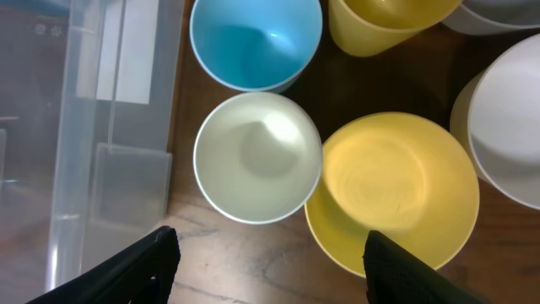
Input: Seen from the wrist camera, if a straight sideways move brings the gripper against the yellow cup near (364, 36), which side of the yellow cup near (364, 36), right or left, stays untouched?
a: left
b: right
Output: b
Input: Sliding the yellow cup near (364, 36) away from the light blue cup near (256, 36)? Push it right or left, as the camera sees it?
a: left
b: right
Output: b
